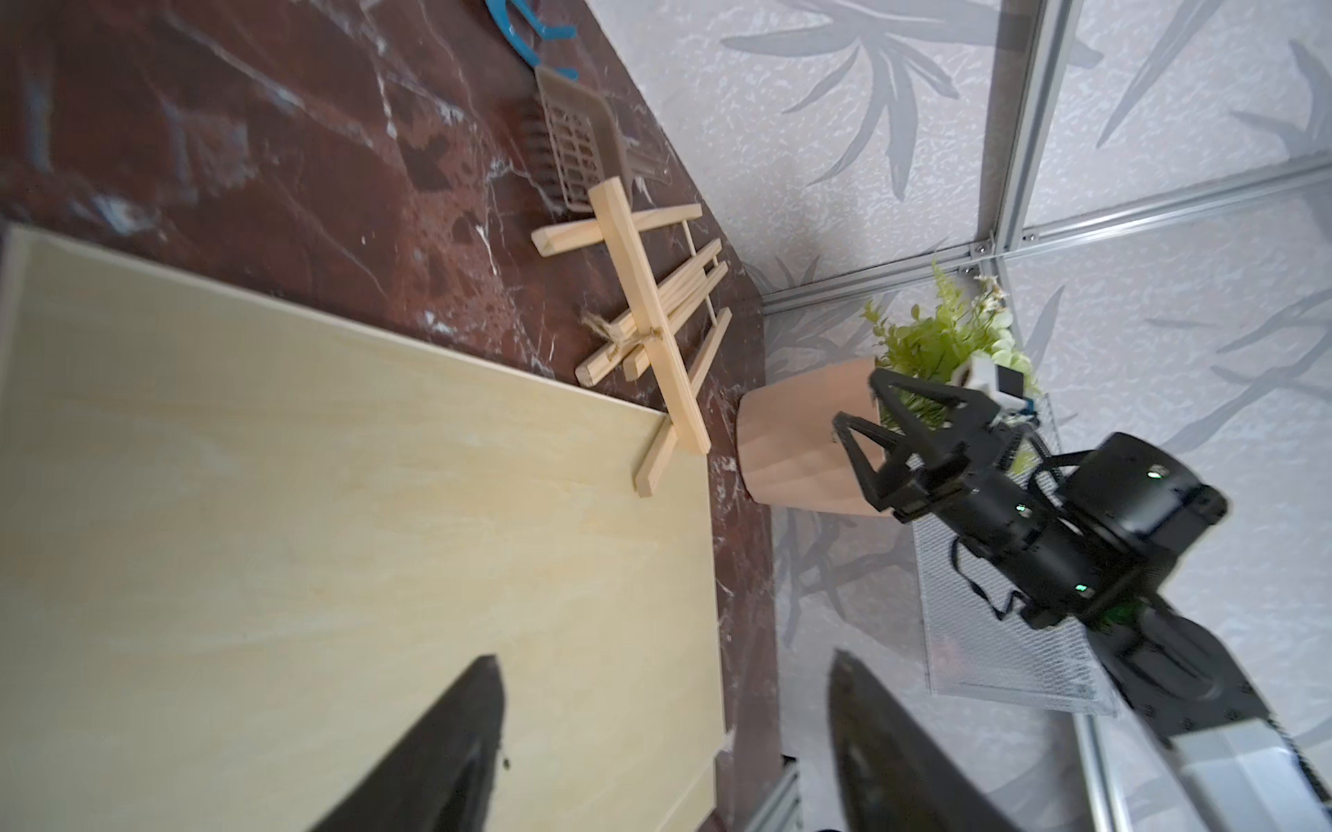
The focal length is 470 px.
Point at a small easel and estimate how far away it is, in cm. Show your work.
Position in the image: (640, 333)
Opposite edges: (607, 180), (696, 452)
Size in the image = sqrt((696 - 607)^2 + (452 - 180)^2) = 286 px
Real size: about 22.3 cm
Depth = focal length * real size / size in the image = 470 * 22.3 / 286 = 36.6 cm
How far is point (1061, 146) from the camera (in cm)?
59.7
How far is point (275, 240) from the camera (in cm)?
18.5
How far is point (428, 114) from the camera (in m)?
0.256
